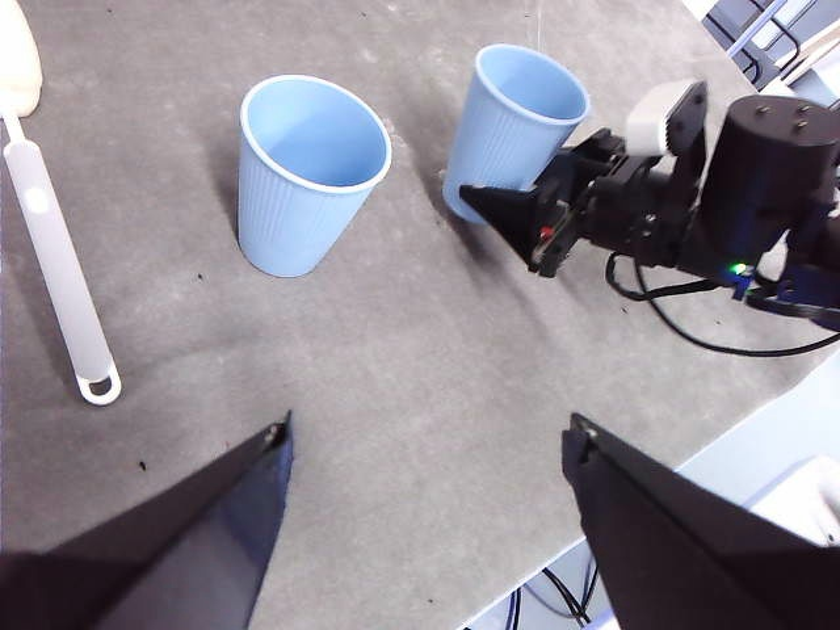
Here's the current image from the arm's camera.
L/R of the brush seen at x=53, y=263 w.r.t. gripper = left
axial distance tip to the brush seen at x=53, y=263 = 7.8 inches
